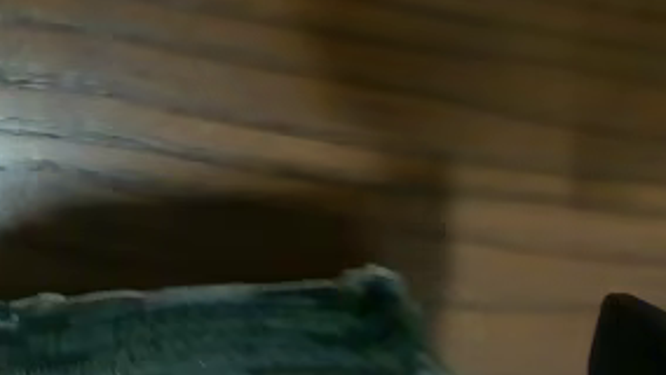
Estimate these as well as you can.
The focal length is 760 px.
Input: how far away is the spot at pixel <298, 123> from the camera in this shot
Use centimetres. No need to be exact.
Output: around 10 cm
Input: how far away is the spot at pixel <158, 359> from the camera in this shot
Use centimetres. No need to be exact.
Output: around 9 cm
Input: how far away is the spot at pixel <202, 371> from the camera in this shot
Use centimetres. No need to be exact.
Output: around 9 cm
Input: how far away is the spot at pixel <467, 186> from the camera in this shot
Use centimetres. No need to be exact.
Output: around 12 cm
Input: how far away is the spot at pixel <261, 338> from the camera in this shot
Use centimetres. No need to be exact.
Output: around 10 cm
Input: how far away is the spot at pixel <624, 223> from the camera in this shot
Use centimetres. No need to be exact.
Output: around 13 cm
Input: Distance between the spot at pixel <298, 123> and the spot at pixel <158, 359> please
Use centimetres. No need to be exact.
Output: around 4 cm
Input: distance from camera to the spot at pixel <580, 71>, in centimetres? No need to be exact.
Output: around 11 cm
